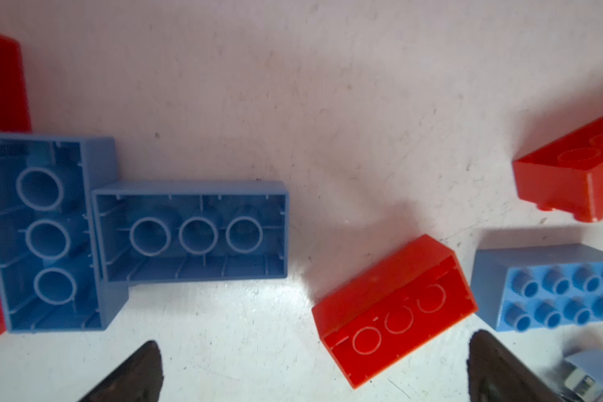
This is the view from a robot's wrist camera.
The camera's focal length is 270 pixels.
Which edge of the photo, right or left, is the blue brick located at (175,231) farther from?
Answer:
right
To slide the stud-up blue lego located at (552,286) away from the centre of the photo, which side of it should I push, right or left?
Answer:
left
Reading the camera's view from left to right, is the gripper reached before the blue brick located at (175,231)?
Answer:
no
